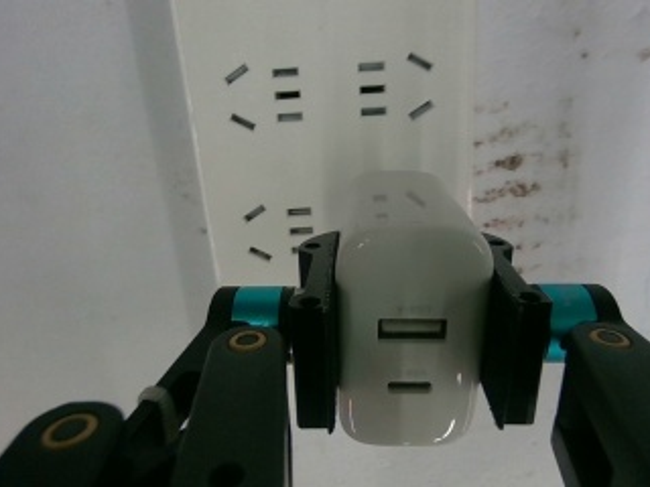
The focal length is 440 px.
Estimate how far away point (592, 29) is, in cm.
15.1
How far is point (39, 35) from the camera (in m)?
0.149
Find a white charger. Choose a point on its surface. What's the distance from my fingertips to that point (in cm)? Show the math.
Where the fingertips would meet: at (389, 268), depth ≈ 11.2 cm
White charger: at (413, 266), depth ≈ 8.0 cm
Ahead = object depth - fingertip depth = 8.0 - 11.2 = -3.2 cm
Right of the fingertips ≈ 0.2 cm
Down from the fingertips ≈ -0.2 cm
Straight-line distance = √(ahead² + right² + down²) = √((-3.2)² + 0.2² + (-0.2)²) = 3.2 cm
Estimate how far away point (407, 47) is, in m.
0.125
